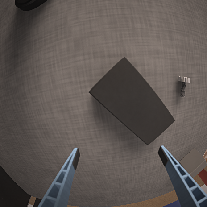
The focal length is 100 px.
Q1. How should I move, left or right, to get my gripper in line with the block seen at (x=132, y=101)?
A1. right

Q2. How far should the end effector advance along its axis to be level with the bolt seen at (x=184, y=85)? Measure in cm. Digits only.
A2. 6.0

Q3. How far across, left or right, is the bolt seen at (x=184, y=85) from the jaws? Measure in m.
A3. right: 0.101

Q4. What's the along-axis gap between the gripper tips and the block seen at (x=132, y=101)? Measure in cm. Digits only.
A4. 3.4

